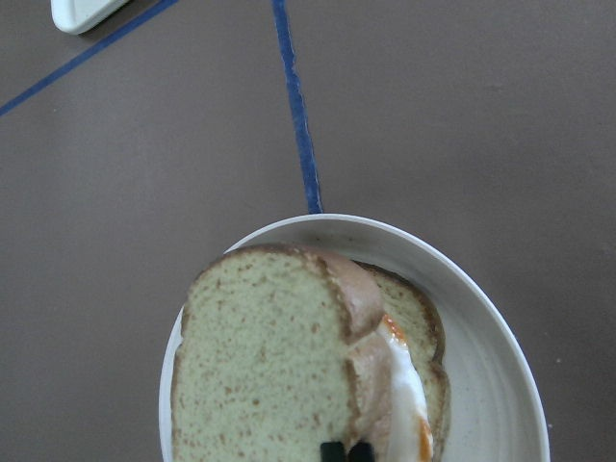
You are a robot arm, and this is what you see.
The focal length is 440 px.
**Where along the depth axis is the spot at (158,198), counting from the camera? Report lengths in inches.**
The depth is 12.8 inches.

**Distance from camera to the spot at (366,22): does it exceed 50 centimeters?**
nope

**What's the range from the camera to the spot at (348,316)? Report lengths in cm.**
Maybe 13.7 centimeters.

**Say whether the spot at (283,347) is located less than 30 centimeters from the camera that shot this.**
yep

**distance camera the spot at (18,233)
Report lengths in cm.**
It's 40.3 centimeters away.

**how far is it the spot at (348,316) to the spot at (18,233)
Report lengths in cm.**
Somewhere around 38.3 centimeters.

